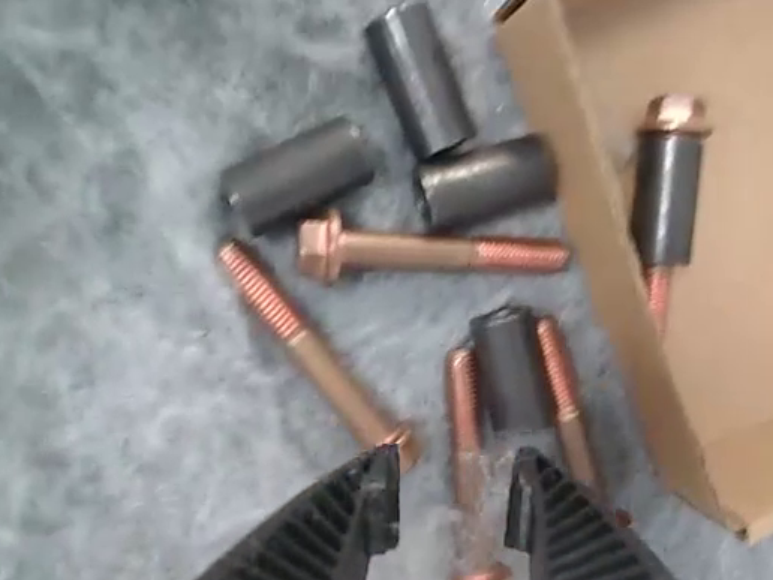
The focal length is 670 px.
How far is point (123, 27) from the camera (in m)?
0.168
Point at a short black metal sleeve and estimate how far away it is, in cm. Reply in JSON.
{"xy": [406, 45], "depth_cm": 17.8}
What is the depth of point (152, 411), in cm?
17.7
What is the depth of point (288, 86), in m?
0.181
